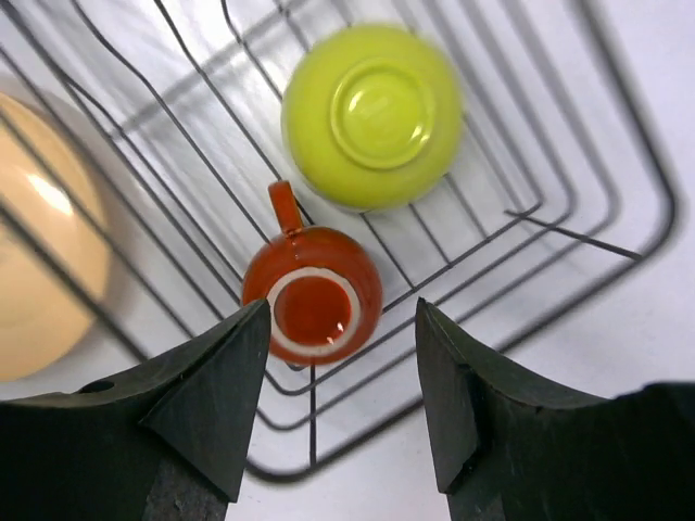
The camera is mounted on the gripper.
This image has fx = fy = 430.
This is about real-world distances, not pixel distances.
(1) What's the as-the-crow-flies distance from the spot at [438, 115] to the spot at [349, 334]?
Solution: Estimated: 12.4 cm.
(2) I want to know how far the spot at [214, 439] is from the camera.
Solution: Looks like 9.1 cm.
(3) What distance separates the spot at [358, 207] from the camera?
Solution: It's about 23.5 cm away.
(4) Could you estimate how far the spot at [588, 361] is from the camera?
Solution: Approximately 34.4 cm.
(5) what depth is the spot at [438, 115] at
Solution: Somewhere near 21.7 cm.
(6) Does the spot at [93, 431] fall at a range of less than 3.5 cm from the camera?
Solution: no
